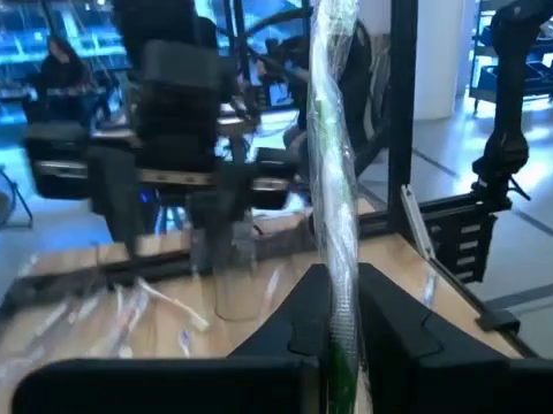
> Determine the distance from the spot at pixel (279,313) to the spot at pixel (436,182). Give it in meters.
Roughly 3.067 m in a straight line.
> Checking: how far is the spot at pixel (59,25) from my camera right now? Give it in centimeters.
It's 350.5 cm away.
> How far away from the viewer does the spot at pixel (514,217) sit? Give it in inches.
Around 89.7 in.
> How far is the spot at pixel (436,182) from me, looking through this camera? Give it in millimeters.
Approximately 2858 mm.
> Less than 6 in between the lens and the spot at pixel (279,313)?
yep
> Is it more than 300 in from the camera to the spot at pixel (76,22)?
nope
